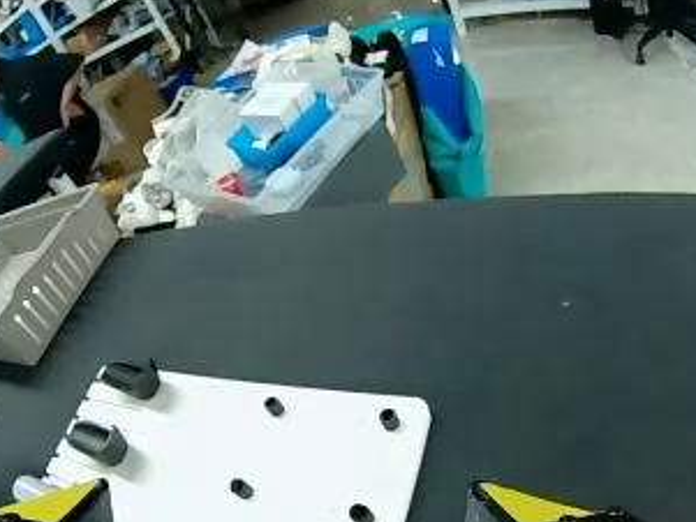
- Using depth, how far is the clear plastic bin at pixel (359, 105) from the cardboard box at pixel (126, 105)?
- 233.0cm
